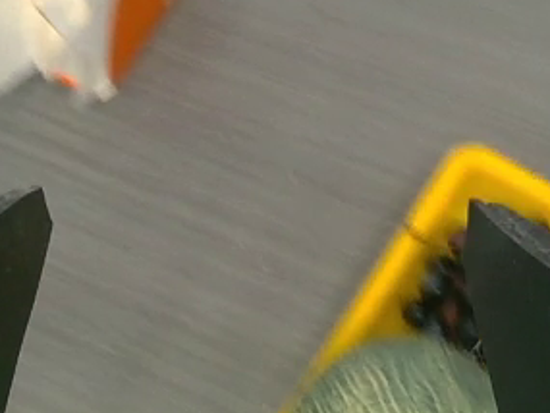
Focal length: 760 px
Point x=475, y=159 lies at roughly 0.451 m from the camera.
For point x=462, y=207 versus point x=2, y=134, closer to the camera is point x=462, y=207.
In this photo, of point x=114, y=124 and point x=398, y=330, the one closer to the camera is point x=398, y=330.
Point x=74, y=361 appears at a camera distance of 0.478 m.
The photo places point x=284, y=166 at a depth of 0.522 m.
